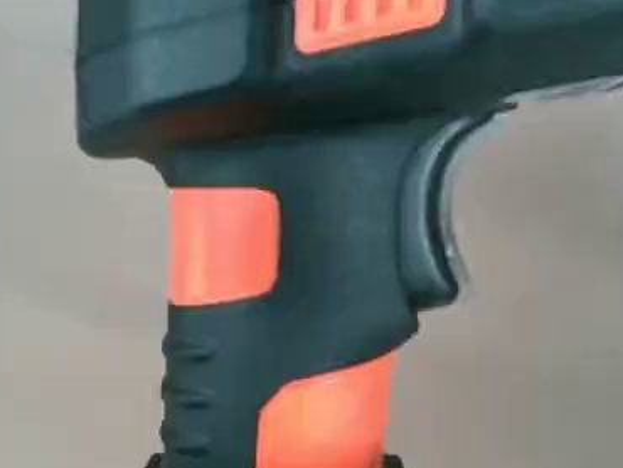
quick check: pixel (32, 325) or the black-and-orange scanner located at (344, 148) closer to cam? The black-and-orange scanner located at (344, 148).
Need depth of pixel (622, 145) from the camera. 14 inches.
depth of pixel (21, 244) 17 inches.
